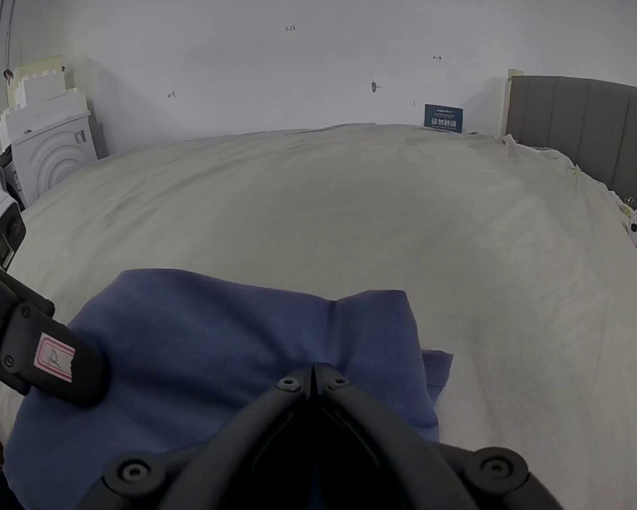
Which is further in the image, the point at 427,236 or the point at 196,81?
the point at 196,81

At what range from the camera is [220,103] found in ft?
3.295

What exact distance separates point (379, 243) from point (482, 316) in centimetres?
11.2

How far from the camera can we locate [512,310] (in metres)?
0.154

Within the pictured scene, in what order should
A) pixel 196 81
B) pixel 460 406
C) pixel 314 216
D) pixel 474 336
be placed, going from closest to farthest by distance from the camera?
pixel 460 406 → pixel 474 336 → pixel 314 216 → pixel 196 81

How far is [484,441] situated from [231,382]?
0.141 metres

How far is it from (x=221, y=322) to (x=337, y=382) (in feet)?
0.287

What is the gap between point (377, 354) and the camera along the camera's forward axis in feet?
0.401

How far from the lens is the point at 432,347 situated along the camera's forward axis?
142mm

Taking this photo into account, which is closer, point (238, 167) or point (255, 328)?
point (255, 328)

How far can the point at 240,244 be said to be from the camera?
0.794 ft

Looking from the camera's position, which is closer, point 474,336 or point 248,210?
point 474,336

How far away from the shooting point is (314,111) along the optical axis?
3.247ft

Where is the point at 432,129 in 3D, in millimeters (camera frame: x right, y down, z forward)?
(469, -519, 904)

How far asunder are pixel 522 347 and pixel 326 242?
0.607ft

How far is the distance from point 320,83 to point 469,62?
66.2cm

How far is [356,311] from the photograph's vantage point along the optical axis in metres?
0.144

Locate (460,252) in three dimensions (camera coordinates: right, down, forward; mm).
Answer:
(131, -2, 213)

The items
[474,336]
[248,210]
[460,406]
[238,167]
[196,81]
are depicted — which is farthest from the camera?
[196,81]

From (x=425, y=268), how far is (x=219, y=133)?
1209 millimetres

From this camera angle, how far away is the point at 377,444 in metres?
0.054

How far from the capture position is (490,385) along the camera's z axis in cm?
11.5

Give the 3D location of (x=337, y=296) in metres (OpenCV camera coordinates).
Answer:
(0.014, 0.030, 0.183)
